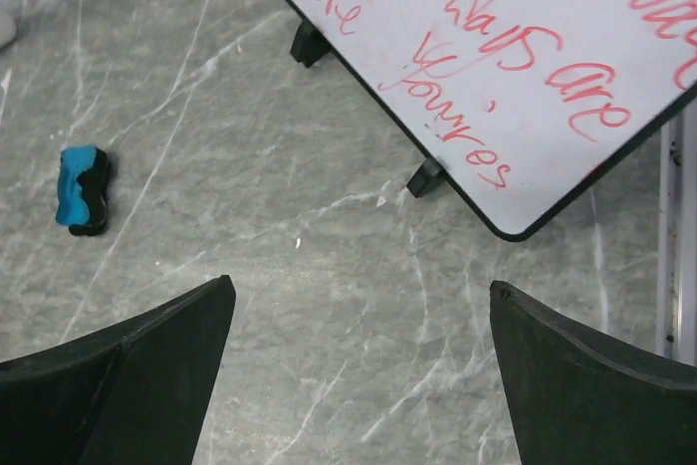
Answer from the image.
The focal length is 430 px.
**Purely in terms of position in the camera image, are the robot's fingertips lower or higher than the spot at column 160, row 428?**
In the camera image, the robot's fingertips appear higher than the spot at column 160, row 428.

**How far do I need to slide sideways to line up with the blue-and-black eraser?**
The off-center distance of the blue-and-black eraser from the gripper centerline is 252 millimeters to the left.

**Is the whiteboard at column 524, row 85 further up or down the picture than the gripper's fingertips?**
In the picture, the whiteboard at column 524, row 85 appears further up.

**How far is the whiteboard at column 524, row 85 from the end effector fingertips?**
The separation between the fingertips and the whiteboard measures 164 millimeters.

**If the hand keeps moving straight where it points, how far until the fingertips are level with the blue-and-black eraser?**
The axial distance from the jaws to the blue-and-black eraser is 212 millimeters.

